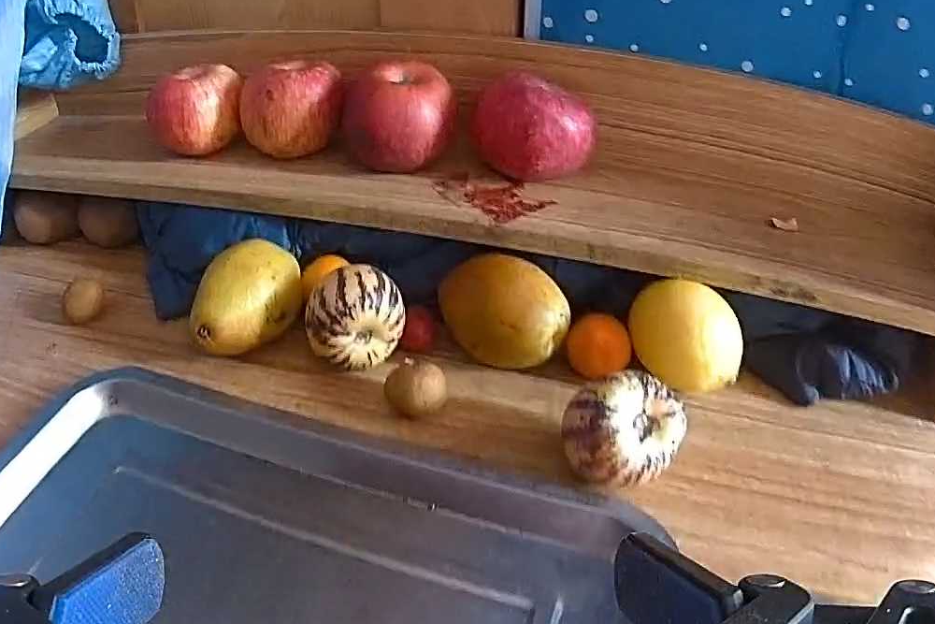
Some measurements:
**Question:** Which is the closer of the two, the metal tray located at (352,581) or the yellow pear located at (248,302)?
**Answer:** The metal tray

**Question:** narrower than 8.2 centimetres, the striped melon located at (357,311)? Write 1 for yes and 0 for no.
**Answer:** 1

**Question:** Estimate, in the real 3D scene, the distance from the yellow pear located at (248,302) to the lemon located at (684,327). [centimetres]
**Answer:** 21.8 centimetres

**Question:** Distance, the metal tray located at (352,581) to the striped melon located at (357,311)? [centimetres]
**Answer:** 13.0 centimetres

